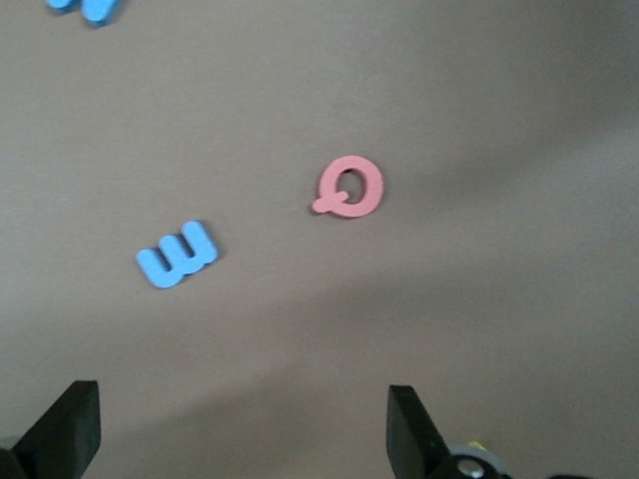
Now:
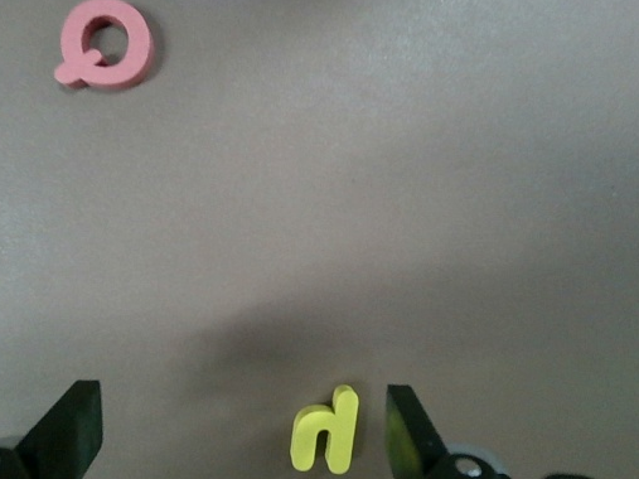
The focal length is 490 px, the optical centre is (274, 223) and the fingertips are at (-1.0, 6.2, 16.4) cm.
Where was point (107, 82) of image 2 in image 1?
[349, 215]
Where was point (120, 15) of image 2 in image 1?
[364, 169]
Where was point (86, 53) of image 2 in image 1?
[337, 193]
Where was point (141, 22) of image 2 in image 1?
[379, 176]
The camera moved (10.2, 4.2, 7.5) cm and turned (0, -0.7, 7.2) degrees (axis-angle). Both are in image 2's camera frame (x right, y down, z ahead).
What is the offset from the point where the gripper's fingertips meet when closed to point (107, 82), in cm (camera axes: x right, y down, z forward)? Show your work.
In image 1: (349, 215)
Lens distortion: small
With the camera's turn undone = (349, 215) rotated by (0, 0.7, -7.2) degrees = (354, 205)
Parallax in x = 354 - 107 = 247 px
Pixels from centre = 354 - 274 = 80 px
Depth = (focal length · move right - pixels from centre · move ahead) / parallax = (490 · 10.2 - 80 · 7.5) / 247 = (4998 - 600) / 247 = 4398 / 247 = 17.8 cm
Right of the camera = (x - centre x) · depth / focal length = (107 - 274) · 17.8 / 490 = -6.1 cm
Down from the camera = (y - centre y) · depth / focal length = (82 - 223) · 17.8 / 490 = -5.1 cm
From the fingertips = (right, down, depth) - fingertips = (-6.1, -5.1, 17.8) - (-1.0, 6.2, 16.4) = (-5.1, -11.3, 1.4) cm
Between the fingers? no
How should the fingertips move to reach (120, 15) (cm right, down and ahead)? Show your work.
In image 1: (364, 169)
Lens distortion: small
With the camera's turn undone = (364, 169) rotated by (0, 0.7, -7.2) degrees = (363, 158)
Parallax in x = 363 - 120 = 243 px
Pixels from centre = 363 - 274 = 89 px
Depth = (focal length · move right - pixels from centre · move ahead) / parallax = (490 · 10.2 - 89 · 7.5) / 243 = (4998 - 667.5) / 243 = 4330.5 / 243 = 17.8 cm
Right of the camera = (x - centre x) · depth / focal length = (120 - 274) · 17.8 / 490 = -5.6 cm
Down from the camera = (y - centre y) · depth / focal length = (15 - 223) · 17.8 / 490 = -7.6 cm
From the fingertips = (right, down, depth) - fingertips = (-5.6, -7.6, 17.8) - (-1.0, 6.2, 16.4) = (-4.6, -13.8, 1.4) cm
Between the fingers? no
